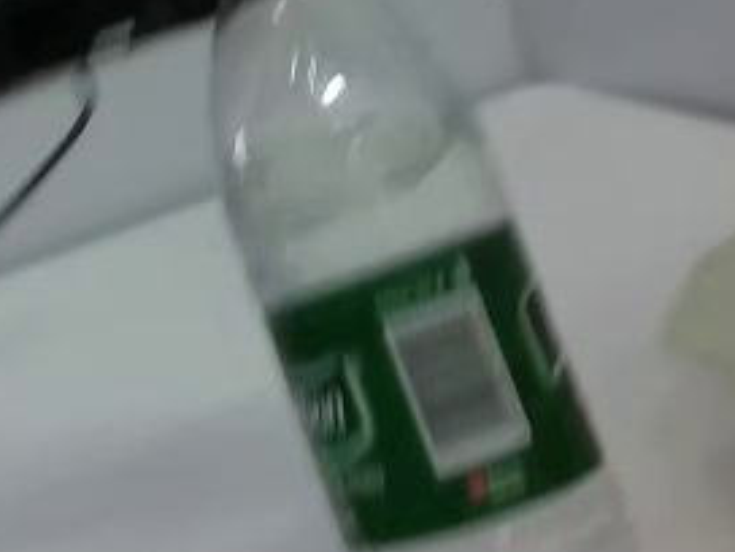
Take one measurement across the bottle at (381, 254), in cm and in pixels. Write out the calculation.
Real span ≈ 6.4 cm
Opposite edges: (261, 302), (505, 206)
Span in the image = √((505 − 261)² + (302 − 206)²) = 262 px
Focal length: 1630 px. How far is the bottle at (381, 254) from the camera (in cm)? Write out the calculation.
Distance = focal length × real span ÷ span in the image = 1630 × 6.4 ÷ 262 = 39.8 cm
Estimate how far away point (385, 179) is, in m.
0.394
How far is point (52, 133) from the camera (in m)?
0.910
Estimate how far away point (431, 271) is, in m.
0.387
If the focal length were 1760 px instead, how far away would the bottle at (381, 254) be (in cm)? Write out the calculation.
Distance = focal length × real span ÷ span in the image = 1760 × 6.4 ÷ 262 = 43.0 cm
